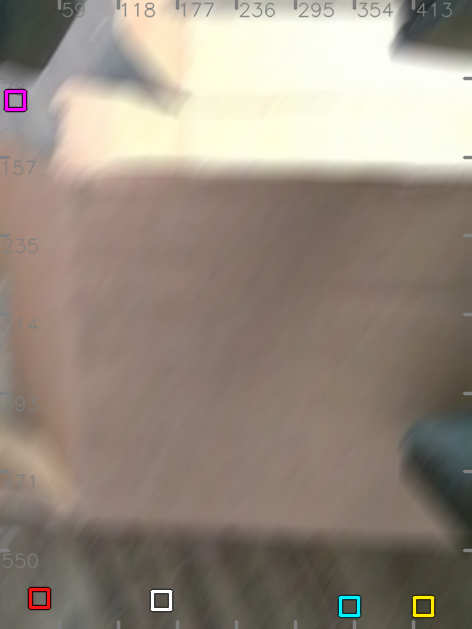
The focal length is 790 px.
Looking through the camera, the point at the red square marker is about 17.9 cm away.
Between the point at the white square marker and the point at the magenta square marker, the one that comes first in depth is the point at the white square marker.
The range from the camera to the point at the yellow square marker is 18.1 cm.
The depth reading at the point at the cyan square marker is 18.0 cm.
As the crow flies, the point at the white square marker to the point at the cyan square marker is 4.1 cm.
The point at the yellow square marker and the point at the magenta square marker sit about 21.8 cm from each other.
